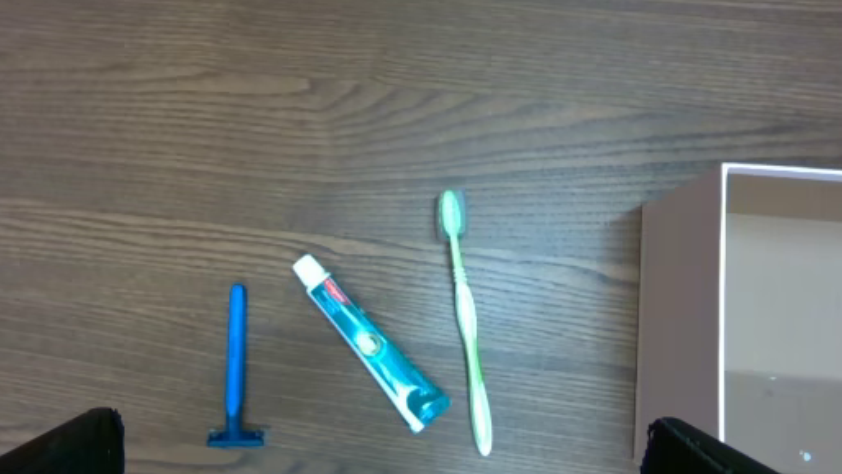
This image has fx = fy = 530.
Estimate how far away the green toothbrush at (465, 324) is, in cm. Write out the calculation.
Physical span ≈ 18.6 cm
Opposite edges: (448, 190), (482, 455)
Span in pixels = √((482 - 448)² + (455 - 190)²) = 267 px
Distance from the camera = focal length · physical span / span in pixels = 530 · 18.6 / 267 = 36.9 cm
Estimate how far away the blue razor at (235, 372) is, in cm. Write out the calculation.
Physical span ≈ 11.2 cm
Opposite edges: (235, 284), (235, 445)
Span in pixels = 445 - 284 = 161 px
Distance from the camera = focal length · physical span / span in pixels = 530 · 11.2 / 161 = 36.9 cm
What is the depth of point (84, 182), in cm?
41.2
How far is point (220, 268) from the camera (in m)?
0.40
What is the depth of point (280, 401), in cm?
38.3
